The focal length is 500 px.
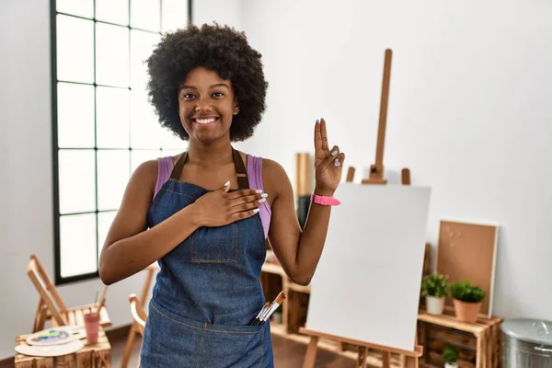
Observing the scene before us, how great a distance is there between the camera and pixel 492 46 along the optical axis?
3.07 metres

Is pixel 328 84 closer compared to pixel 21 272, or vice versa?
pixel 21 272

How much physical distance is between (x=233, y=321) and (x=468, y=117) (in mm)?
2529

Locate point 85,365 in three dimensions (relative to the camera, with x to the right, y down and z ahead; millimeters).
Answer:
(-947, 901, 2492)

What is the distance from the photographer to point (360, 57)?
3.70 metres

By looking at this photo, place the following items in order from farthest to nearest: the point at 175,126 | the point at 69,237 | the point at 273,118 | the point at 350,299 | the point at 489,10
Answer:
1. the point at 273,118
2. the point at 69,237
3. the point at 489,10
4. the point at 350,299
5. the point at 175,126

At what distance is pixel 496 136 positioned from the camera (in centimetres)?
308

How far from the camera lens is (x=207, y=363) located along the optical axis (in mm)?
1146

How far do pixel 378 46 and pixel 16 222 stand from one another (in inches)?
108

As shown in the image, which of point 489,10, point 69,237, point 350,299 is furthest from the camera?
point 69,237

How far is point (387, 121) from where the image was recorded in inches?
139

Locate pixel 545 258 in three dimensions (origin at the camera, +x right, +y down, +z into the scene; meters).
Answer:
(1.56, 0.43, 2.91)

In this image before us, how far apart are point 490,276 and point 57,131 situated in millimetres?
2979

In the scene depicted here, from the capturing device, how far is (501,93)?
3.04m

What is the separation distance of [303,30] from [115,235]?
130 inches

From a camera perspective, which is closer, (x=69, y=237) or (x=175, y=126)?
(x=175, y=126)

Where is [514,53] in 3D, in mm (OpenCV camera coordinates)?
(1418, -773, 2984)

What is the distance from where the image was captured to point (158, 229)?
1074 millimetres

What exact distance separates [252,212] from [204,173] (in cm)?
18

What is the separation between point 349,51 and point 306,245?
9.26 feet

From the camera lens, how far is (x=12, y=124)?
10.6 ft

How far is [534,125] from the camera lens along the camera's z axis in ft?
9.60
